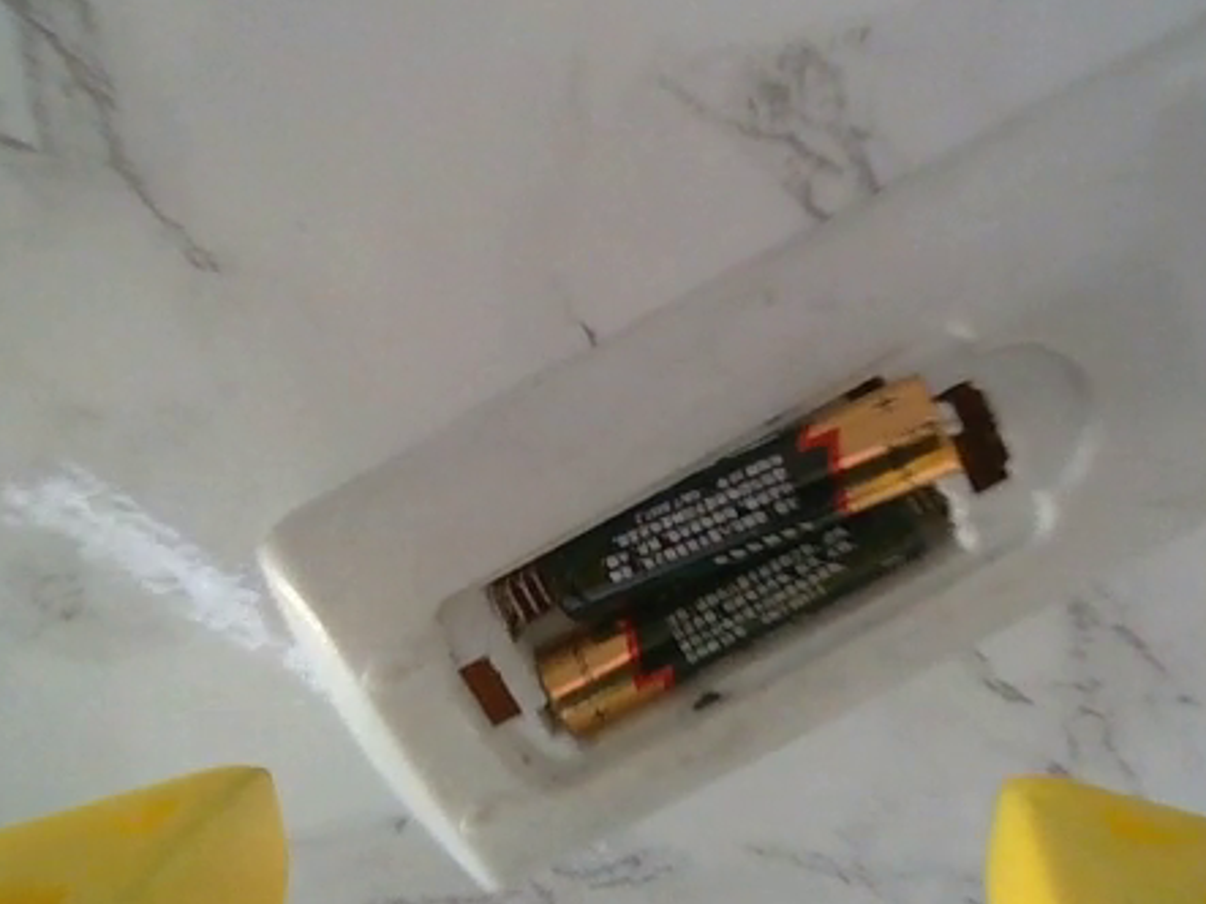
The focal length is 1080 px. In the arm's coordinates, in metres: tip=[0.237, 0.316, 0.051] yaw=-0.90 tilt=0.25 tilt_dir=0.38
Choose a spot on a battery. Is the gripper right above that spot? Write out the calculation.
Battery: at (611, 668)
Going straight down, the gripper lands at: (625, 723)
Offset right in the picture ≈ -0.001 m
Offset up in the picture ≈ 0.006 m
Picture right, in the arm's axes = (cos(yaw), sin(yaw)) = (cos(-0.90), sin(-0.90)) = (0.622, -0.783)
Picture up, in the arm's axes = (-sin(yaw), cos(yaw)) = (0.783, 0.622)
Move = offset right * picture right + offset up * picture up = -0.001 * (0.622, -0.783) + 0.006 * (0.783, 0.622) = (0.004, 0.005) m
Target = tip + move = (0.237, 0.316) + (0.004, 0.005) = (0.241, 0.321) m
Distance to move = sqrt(0.004^2 + 0.005^2) = 0.006 m
Lined up (within 0.02 m)? 0.006 < 0.02, so yes
